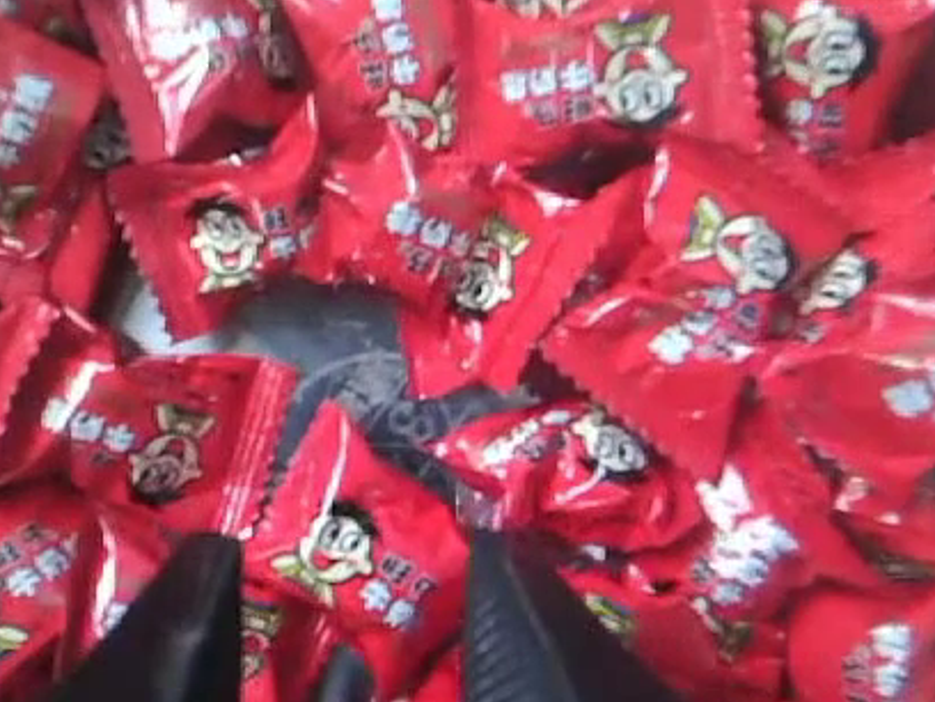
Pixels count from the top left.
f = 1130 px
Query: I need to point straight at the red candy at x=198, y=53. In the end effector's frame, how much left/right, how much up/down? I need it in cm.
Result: left: 2.2 / up: 5.0
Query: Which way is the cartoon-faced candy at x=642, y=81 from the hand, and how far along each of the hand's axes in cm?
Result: right: 4.0 / up: 4.7 / forward: 5.6
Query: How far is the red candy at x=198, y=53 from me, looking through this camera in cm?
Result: 16.1
